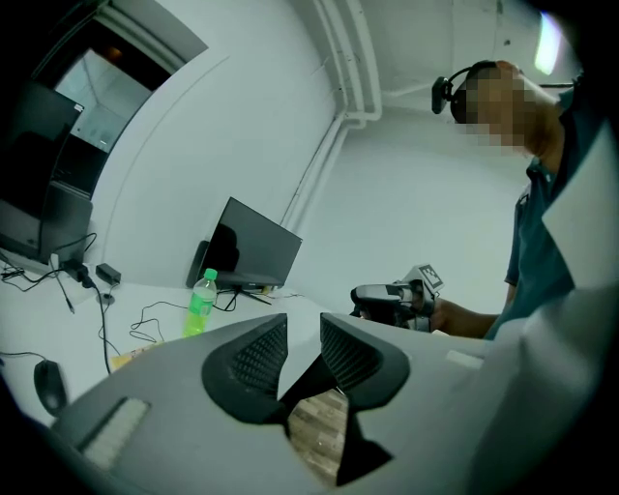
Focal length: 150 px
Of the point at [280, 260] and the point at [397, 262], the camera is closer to the point at [280, 260].
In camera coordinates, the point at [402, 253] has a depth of 108.1 centimetres.
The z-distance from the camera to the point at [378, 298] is 22.7 centimetres.
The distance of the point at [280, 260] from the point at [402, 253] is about 97.3 centimetres.
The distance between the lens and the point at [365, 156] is 134.5 centimetres.
